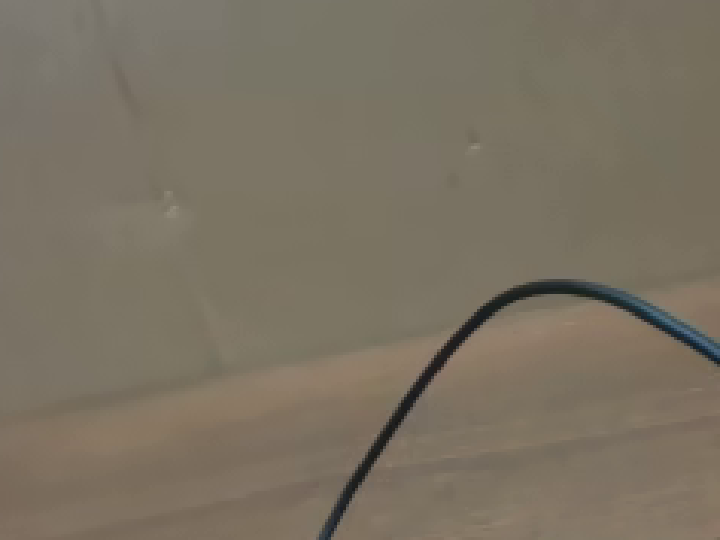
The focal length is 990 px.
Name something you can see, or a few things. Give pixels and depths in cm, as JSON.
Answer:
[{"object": "brown cardboard wall", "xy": [432, 80], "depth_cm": 58.9}]

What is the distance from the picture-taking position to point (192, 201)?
630 millimetres

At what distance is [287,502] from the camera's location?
491 millimetres

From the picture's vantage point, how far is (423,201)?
0.613 m

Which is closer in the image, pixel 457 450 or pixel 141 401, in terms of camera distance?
pixel 457 450

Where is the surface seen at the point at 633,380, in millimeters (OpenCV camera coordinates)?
(147, 59, 512)

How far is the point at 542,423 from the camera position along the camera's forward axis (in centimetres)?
49.7

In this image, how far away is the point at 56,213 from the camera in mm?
642

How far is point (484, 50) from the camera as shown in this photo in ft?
1.901

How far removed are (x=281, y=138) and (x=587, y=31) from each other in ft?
0.629

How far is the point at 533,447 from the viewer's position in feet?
1.565

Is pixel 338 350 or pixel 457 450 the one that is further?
pixel 338 350

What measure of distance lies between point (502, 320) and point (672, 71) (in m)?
0.184

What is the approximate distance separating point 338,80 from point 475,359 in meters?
0.183

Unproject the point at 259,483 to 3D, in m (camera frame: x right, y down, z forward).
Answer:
(-0.050, 0.112, 0.515)

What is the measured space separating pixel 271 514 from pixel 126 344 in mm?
222

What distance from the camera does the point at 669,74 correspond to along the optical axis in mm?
571

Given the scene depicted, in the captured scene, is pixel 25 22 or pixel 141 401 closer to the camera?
pixel 25 22
